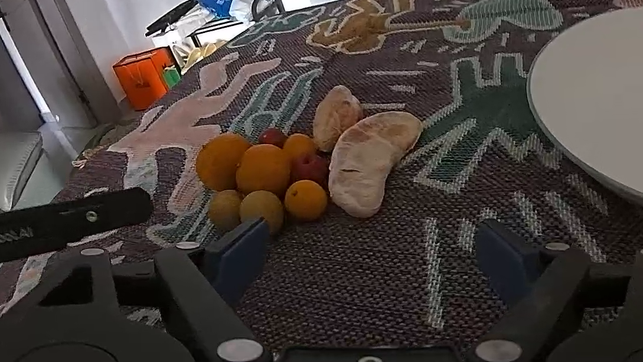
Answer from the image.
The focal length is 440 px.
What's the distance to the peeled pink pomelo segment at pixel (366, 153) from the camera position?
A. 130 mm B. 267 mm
B. 267 mm
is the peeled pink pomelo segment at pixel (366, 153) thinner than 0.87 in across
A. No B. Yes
A. No
